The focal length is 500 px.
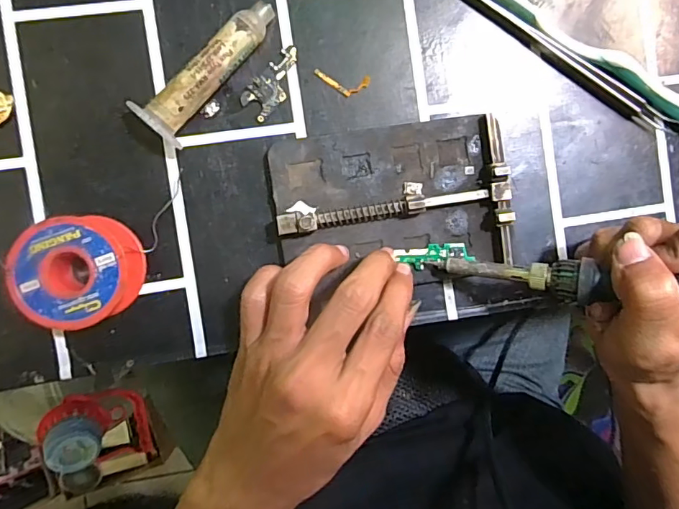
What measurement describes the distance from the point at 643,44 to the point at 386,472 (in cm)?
33.4

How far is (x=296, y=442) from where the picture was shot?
0.773ft

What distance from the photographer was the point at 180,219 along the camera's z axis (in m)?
0.280

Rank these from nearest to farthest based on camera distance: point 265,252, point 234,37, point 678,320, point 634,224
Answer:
point 678,320 < point 634,224 < point 234,37 < point 265,252

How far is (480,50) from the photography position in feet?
0.900

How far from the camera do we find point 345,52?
274mm

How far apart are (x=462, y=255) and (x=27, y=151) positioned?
23.7 centimetres

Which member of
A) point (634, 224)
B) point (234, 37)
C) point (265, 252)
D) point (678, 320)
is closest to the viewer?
point (678, 320)

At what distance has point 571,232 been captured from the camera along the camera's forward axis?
0.928 feet

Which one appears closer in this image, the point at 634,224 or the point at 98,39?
the point at 634,224

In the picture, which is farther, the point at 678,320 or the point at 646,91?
the point at 646,91

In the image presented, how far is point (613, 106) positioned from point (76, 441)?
666 millimetres

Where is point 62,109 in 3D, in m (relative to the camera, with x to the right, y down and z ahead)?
(-0.146, -0.078, 0.275)

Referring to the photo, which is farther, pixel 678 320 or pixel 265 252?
pixel 265 252

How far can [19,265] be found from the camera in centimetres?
25.2

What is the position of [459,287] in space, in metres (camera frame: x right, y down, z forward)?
(0.070, 0.019, 0.285)

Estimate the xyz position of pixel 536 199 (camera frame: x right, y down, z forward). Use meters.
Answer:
(0.116, -0.033, 0.282)

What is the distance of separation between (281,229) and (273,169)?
0.113ft

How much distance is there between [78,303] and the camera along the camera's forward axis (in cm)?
25.6

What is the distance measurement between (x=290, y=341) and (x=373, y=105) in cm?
13.6

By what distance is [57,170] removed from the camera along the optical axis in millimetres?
278

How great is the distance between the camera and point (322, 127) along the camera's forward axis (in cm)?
27.7

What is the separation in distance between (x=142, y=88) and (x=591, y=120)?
0.832ft
